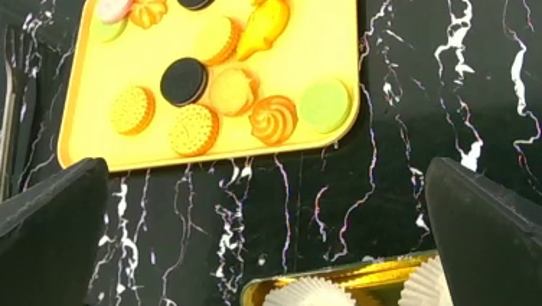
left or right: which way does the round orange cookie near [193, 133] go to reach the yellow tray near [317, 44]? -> right
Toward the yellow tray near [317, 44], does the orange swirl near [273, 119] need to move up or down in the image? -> up
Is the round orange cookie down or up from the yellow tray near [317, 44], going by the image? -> down
